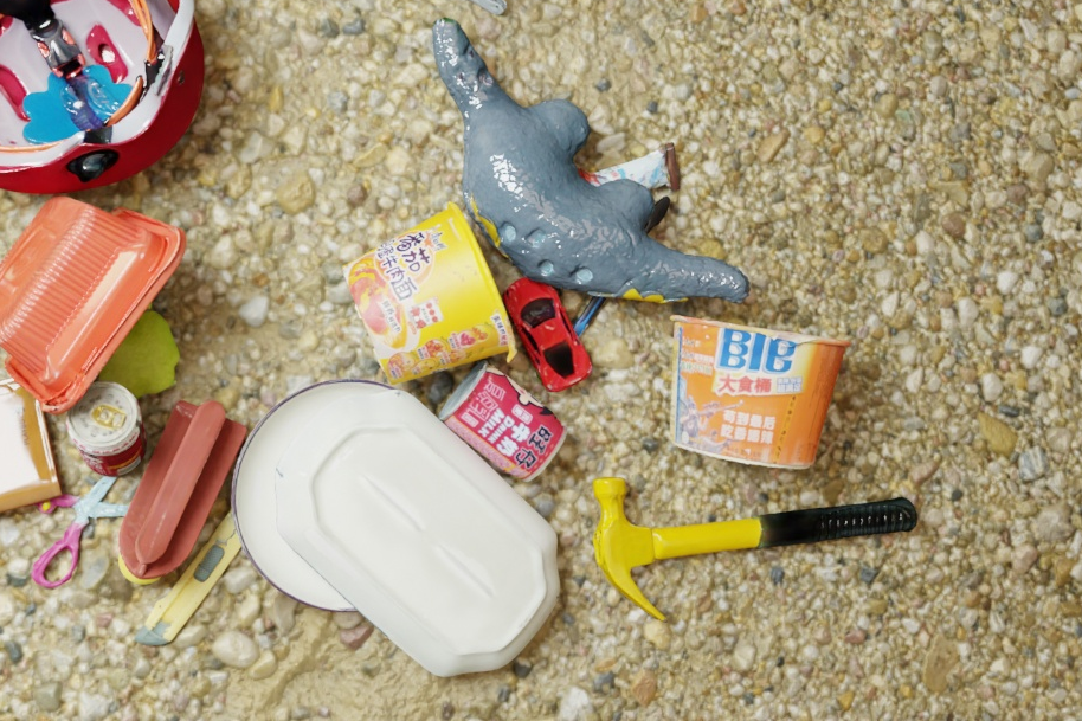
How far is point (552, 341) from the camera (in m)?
0.94
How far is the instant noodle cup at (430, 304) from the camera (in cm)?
90.2
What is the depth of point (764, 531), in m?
0.96
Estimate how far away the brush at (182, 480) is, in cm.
86.2
